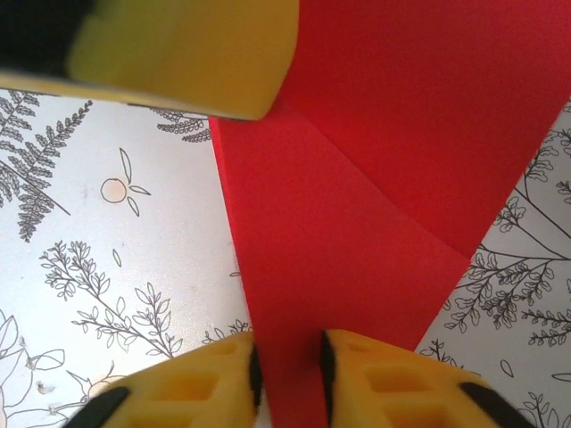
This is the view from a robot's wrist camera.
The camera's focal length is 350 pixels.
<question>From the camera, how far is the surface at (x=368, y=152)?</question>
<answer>around 4.2 inches</answer>
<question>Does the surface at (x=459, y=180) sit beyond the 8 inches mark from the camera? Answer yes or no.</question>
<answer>no</answer>
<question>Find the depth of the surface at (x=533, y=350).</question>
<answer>around 4.1 inches</answer>
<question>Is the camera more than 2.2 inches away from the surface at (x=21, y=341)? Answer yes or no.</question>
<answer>yes</answer>
